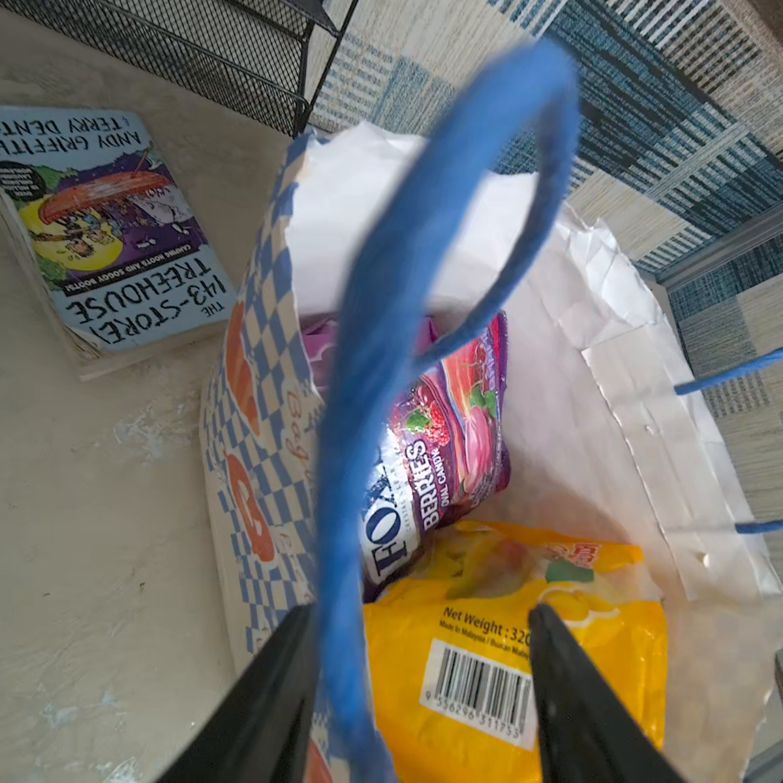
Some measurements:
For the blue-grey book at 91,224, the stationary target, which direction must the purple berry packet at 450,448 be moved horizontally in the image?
left
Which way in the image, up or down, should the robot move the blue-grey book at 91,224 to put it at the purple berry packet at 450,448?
down
